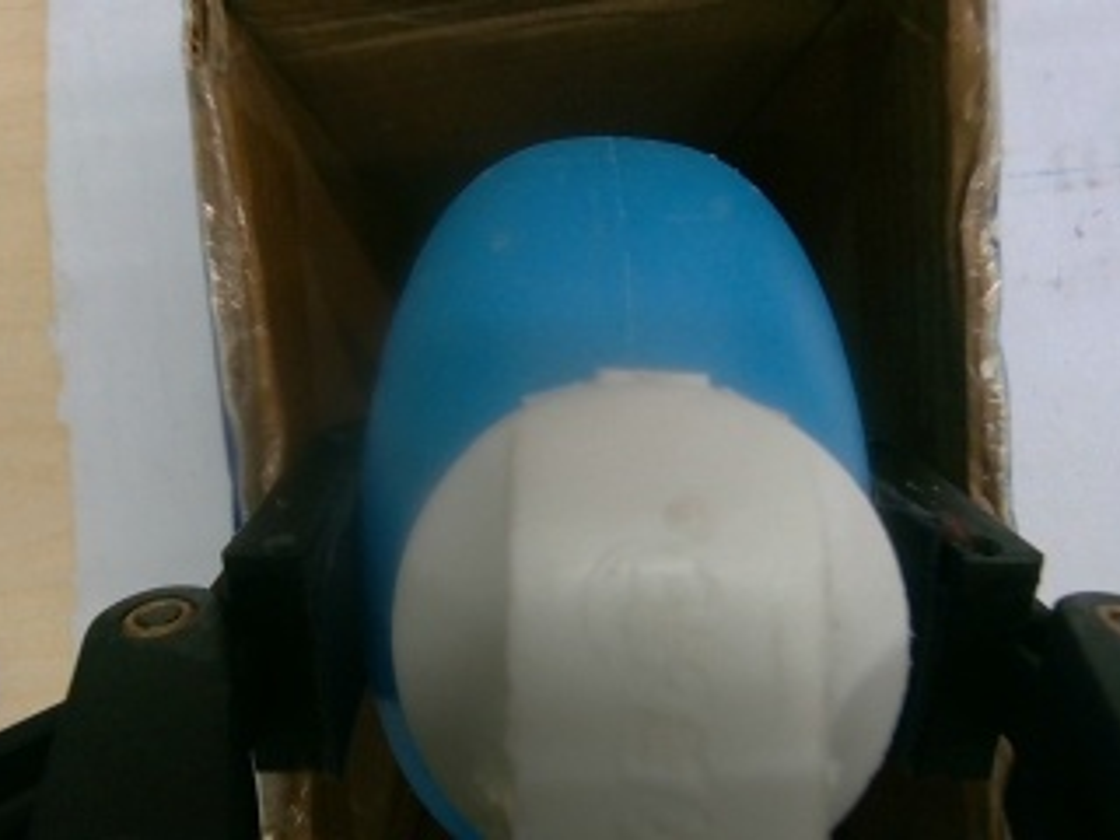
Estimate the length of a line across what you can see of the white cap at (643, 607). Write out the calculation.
Real span: about 4.2 cm
Opposite edges: (397, 607), (904, 607)
Span in pixels = 904 - 397 = 507 px
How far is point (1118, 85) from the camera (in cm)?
25.3
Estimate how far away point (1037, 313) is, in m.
0.255
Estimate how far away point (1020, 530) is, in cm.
25.7
